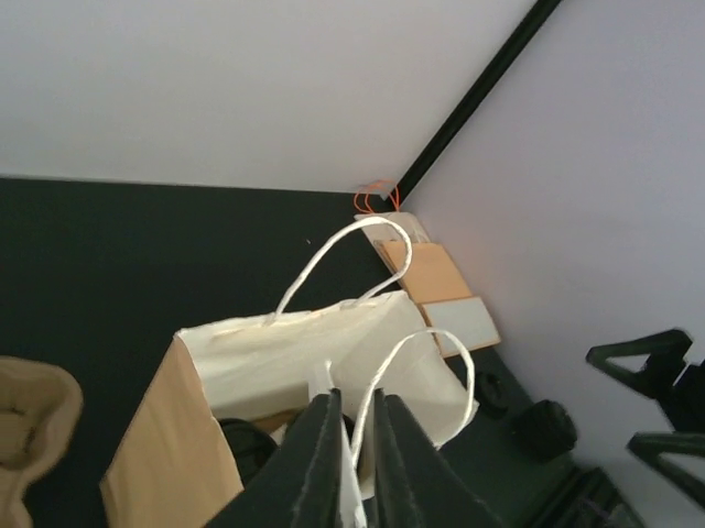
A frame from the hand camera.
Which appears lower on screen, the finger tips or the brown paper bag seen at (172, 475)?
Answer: The brown paper bag seen at (172, 475)
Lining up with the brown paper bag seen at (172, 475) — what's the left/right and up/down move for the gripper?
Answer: Left by 117 millimeters, down by 165 millimeters
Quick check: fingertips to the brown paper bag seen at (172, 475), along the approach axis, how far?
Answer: 113 millimeters
